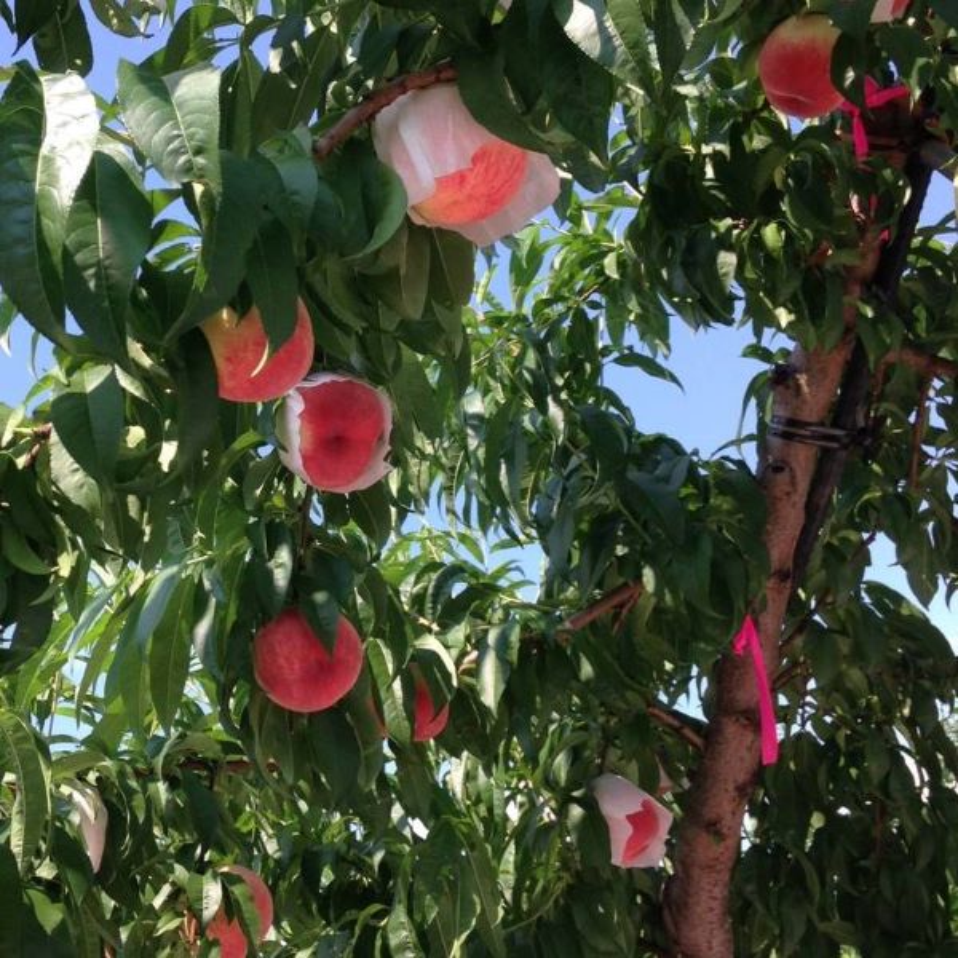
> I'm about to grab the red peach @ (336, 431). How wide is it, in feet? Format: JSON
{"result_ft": 0.3}
